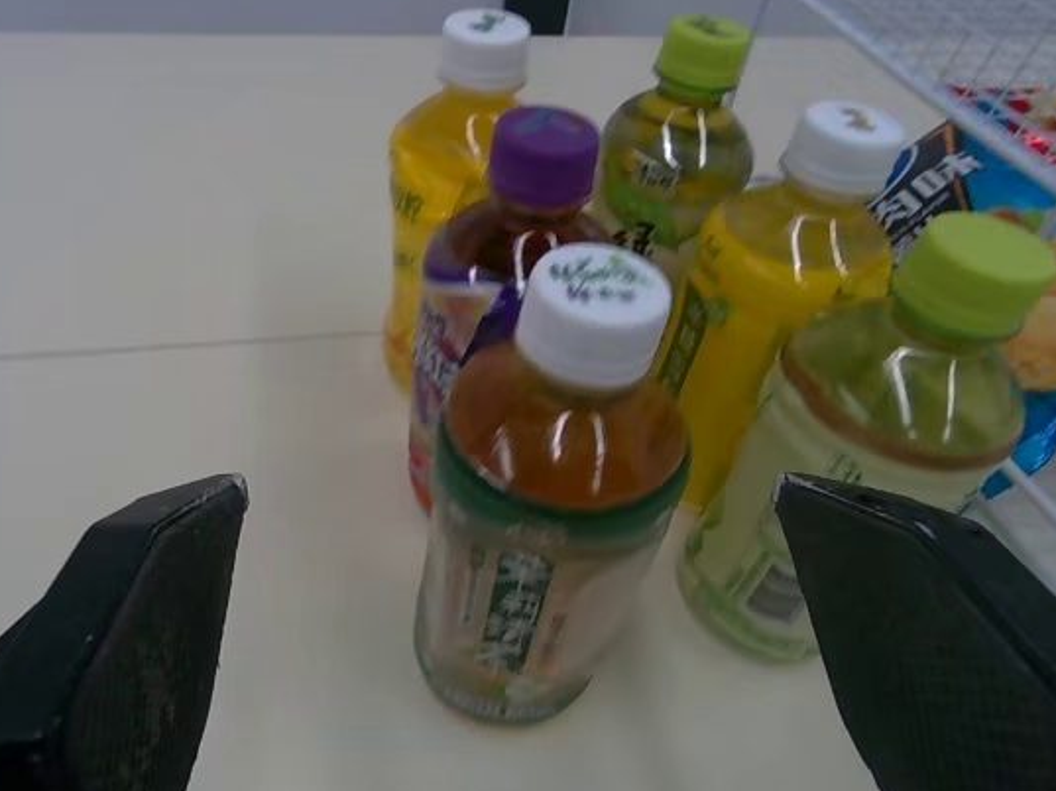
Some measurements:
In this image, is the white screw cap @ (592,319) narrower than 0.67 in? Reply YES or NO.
NO
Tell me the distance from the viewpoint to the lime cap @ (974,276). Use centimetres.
17.6 cm
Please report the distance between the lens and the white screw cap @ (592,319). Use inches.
6.1 in
